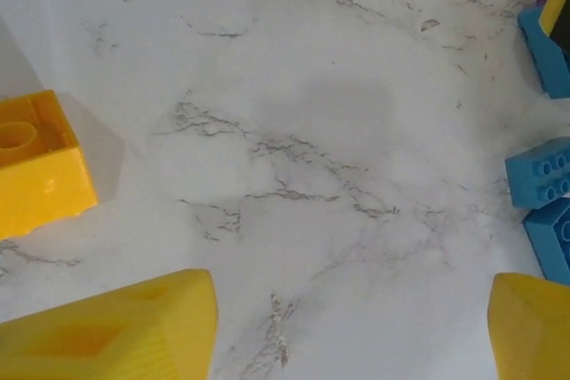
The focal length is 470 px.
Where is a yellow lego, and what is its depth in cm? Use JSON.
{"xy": [30, 181], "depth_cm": 13.8}
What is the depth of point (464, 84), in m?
0.279
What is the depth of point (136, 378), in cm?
6.4
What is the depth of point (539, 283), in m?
0.084
